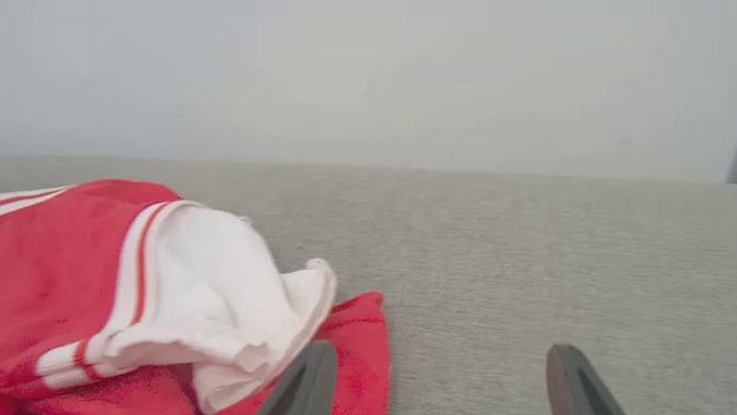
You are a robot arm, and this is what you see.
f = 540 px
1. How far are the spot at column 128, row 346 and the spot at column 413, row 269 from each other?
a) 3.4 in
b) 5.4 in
b
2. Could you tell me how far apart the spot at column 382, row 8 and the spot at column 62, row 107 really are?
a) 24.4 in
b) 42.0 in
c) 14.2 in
c
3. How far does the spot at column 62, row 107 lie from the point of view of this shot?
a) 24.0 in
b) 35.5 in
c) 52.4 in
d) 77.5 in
a
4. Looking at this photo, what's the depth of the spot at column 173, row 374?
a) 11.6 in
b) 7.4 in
b
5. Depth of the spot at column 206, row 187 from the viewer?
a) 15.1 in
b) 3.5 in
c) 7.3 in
a
